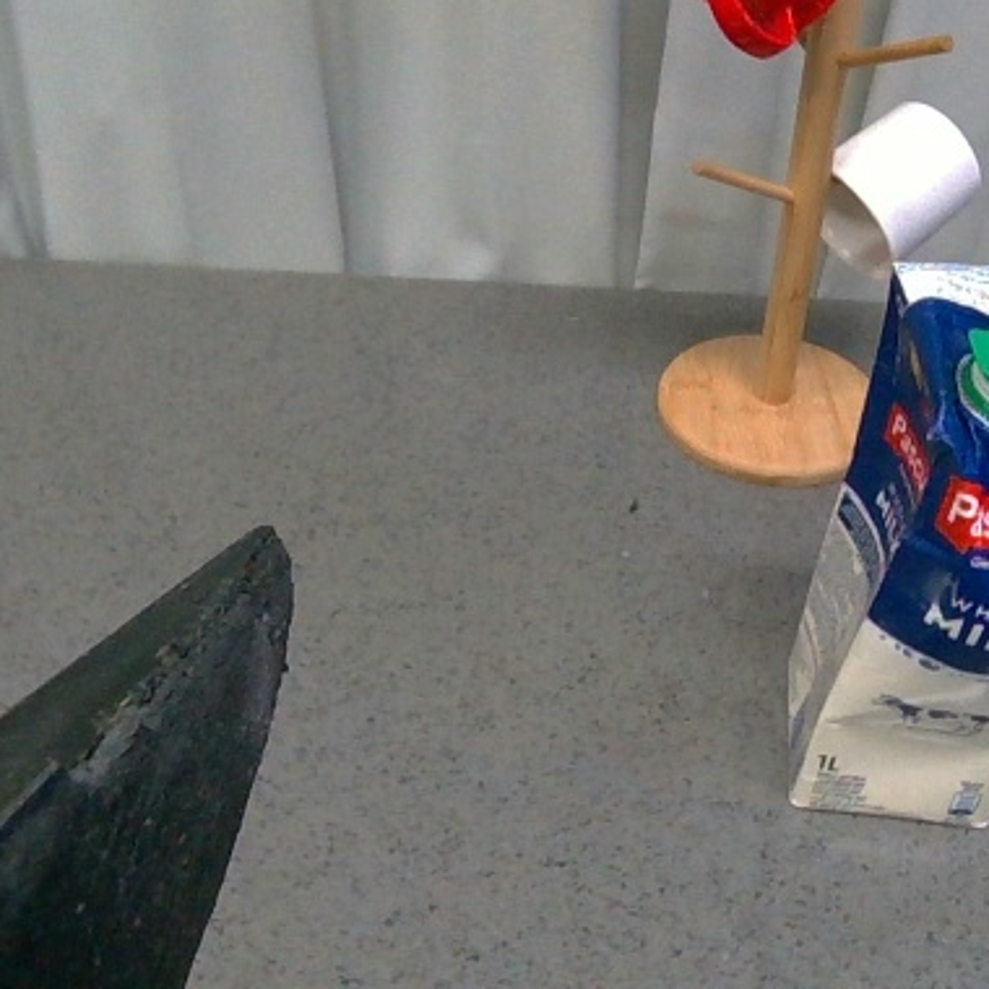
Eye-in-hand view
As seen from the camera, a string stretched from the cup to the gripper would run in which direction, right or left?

Left.

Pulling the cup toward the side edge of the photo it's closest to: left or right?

Right.

